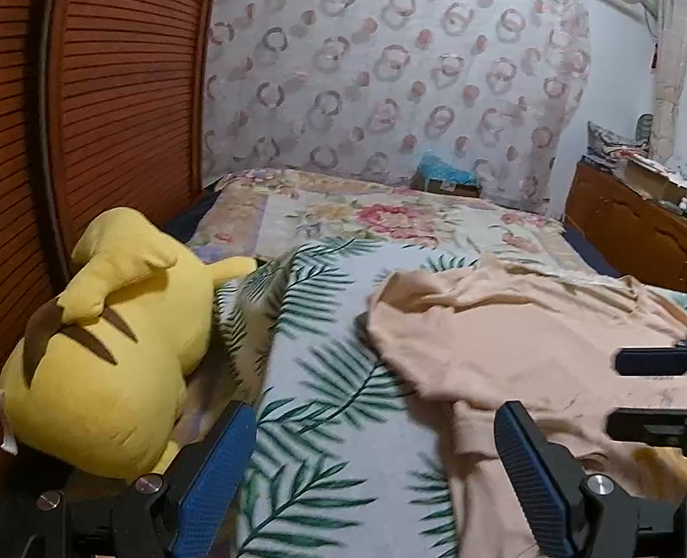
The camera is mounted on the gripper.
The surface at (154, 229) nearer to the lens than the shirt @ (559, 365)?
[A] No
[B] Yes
A
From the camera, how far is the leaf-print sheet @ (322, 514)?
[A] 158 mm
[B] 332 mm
A
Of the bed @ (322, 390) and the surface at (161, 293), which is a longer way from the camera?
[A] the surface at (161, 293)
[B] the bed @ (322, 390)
A
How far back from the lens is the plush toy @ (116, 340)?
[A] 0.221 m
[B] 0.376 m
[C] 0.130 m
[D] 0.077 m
B
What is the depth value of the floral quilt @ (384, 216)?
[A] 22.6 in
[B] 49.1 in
B
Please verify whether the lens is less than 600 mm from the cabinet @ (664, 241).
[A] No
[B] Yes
A
